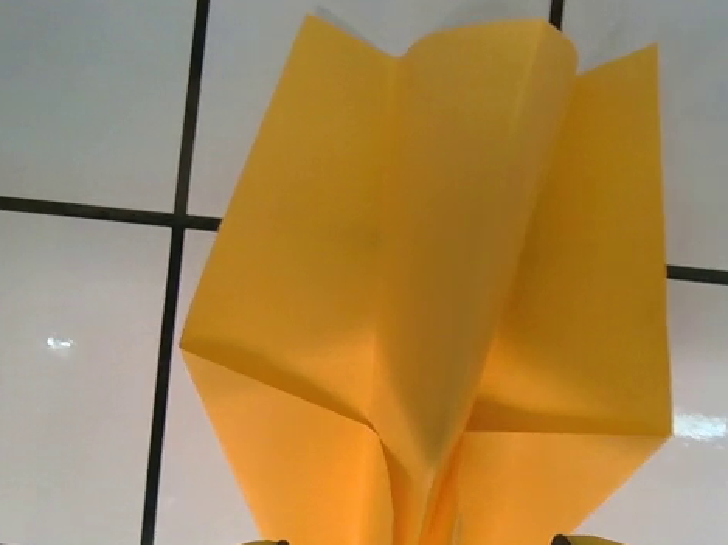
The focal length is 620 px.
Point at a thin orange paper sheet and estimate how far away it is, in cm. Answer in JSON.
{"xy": [424, 342], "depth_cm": 15.3}
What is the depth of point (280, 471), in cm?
16.2
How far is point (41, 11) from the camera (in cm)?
17.4
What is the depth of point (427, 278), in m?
0.153
